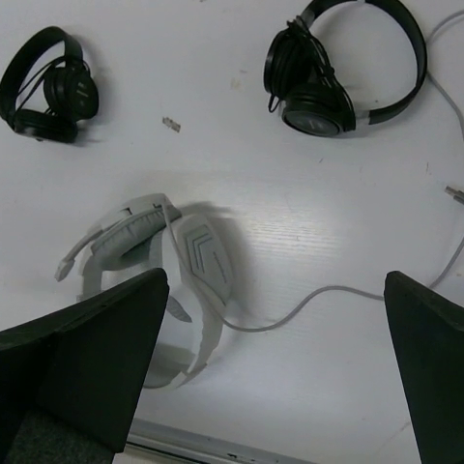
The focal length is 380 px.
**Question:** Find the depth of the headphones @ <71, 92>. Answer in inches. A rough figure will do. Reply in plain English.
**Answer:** The estimated depth of the headphones @ <71, 92> from the camera is 19 in.

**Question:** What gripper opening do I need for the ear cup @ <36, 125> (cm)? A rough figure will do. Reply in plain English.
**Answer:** A grasp on the ear cup @ <36, 125> requires a jaw opening of about 3 cm.

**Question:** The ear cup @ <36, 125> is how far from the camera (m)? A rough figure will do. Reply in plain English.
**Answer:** The ear cup @ <36, 125> is at a depth of 0.48 m.

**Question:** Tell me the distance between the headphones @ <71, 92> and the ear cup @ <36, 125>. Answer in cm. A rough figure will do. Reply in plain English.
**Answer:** Going straight from the headphones @ <71, 92> to the ear cup @ <36, 125> covers 6 cm.

